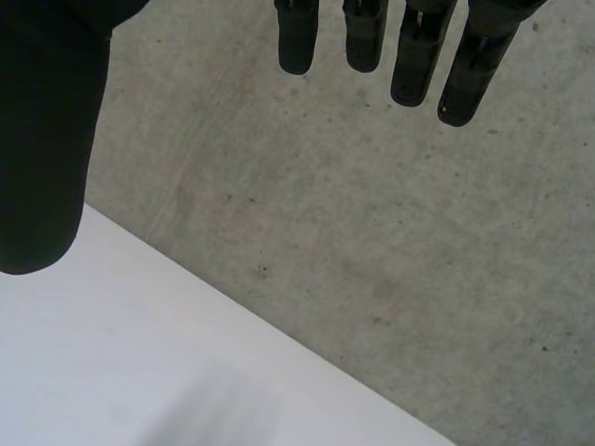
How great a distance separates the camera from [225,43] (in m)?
0.668

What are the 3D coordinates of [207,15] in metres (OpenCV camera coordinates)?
(-0.147, -0.339, 0.667)

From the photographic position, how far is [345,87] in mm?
646

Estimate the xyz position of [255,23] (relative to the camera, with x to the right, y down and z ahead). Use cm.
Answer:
(-6.8, -31.8, 65.7)

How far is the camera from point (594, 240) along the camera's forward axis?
0.612m

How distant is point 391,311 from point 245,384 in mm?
275

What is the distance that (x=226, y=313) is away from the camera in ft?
2.161

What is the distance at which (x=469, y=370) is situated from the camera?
0.668 m

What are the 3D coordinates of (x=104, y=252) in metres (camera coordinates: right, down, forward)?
(-0.295, 0.045, 0.624)

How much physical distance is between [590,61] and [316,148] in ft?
1.304

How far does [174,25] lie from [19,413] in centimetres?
59.7

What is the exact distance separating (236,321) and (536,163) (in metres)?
0.505

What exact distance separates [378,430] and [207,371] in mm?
267

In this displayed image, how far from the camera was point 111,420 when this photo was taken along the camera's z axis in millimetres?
365

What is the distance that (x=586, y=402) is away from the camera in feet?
2.106

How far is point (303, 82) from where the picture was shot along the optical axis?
656mm

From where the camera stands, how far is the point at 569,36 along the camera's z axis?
1.916 ft

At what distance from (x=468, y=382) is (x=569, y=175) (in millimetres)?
347
